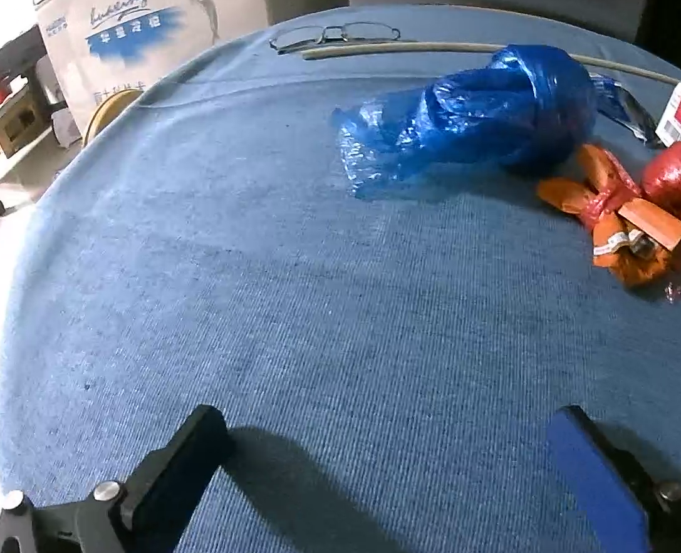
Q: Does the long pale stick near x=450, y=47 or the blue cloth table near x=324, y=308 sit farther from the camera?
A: The long pale stick
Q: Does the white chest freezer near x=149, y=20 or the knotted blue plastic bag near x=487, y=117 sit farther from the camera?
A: The white chest freezer
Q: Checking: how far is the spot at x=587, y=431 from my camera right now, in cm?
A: 8 cm
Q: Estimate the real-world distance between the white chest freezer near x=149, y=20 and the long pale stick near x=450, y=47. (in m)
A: 1.01 m
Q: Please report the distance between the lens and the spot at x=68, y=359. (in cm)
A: 14 cm
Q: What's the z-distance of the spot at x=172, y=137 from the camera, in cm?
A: 25 cm
